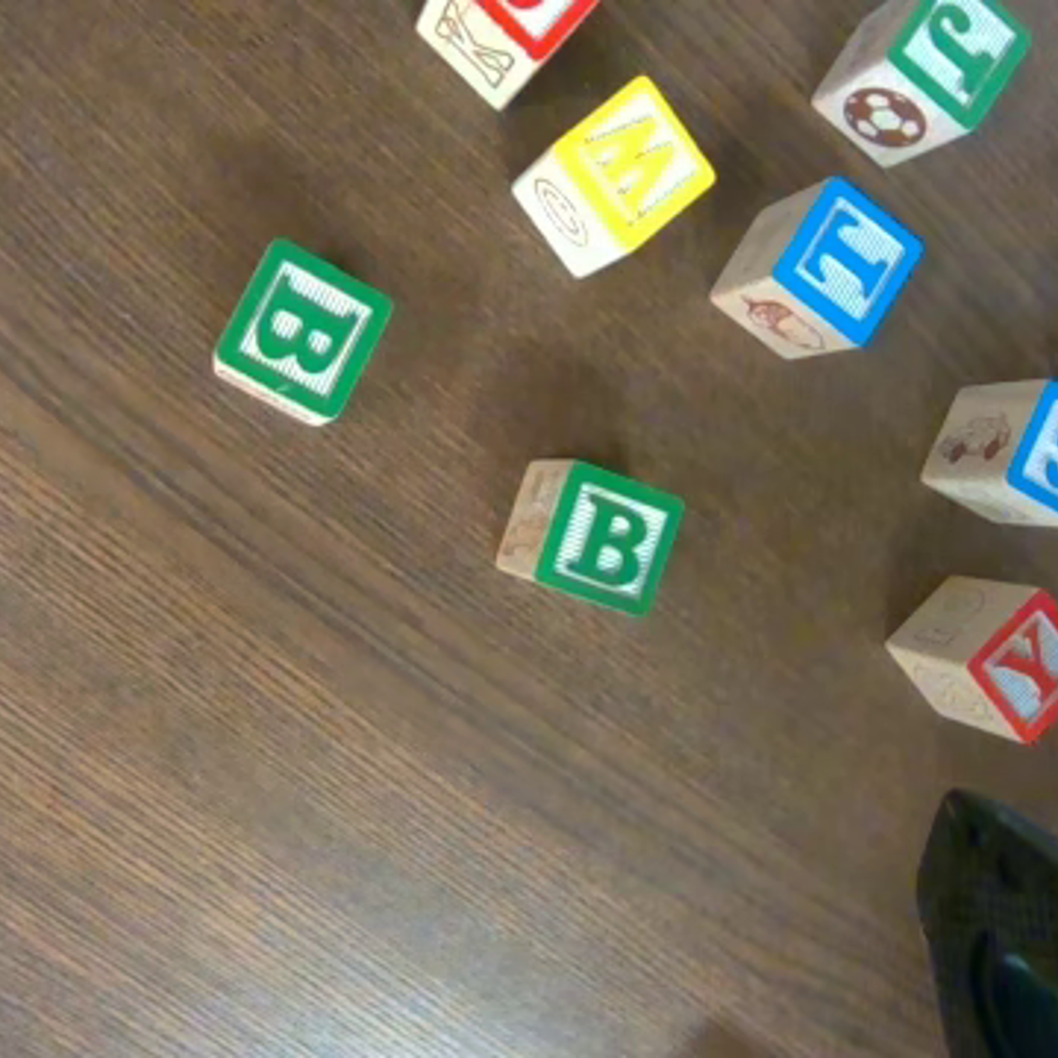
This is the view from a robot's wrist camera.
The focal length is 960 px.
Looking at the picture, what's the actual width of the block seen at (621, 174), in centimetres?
4.0 centimetres.
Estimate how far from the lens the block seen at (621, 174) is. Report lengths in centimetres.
21.6 centimetres.
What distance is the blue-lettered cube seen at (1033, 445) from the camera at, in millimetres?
239 millimetres.
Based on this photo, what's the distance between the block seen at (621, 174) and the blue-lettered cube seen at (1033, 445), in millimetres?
126 millimetres.
